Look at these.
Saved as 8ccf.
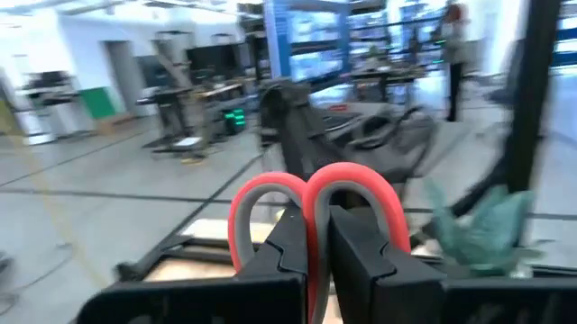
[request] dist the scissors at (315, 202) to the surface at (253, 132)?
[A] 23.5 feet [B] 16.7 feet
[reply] B
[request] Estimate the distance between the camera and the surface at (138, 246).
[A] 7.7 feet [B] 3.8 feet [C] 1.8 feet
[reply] A
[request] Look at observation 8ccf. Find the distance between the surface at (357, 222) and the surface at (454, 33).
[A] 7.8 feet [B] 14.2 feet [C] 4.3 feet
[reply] B
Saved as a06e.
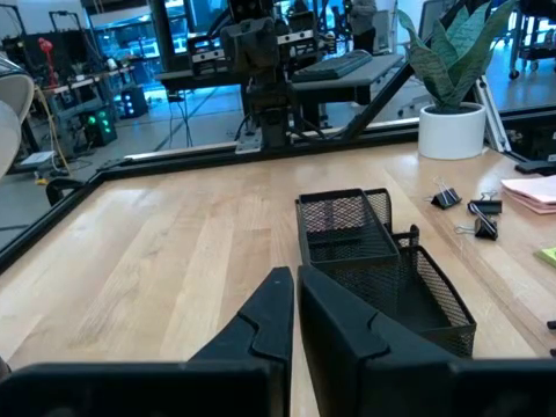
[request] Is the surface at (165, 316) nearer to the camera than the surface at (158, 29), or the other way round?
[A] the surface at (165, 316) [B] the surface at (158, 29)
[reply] A
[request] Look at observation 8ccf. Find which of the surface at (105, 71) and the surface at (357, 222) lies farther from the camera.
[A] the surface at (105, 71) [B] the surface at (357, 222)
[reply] A
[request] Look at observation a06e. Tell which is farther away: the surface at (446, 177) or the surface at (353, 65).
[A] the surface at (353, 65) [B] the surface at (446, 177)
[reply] A
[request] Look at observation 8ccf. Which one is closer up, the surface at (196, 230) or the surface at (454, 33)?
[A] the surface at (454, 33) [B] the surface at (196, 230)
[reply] B
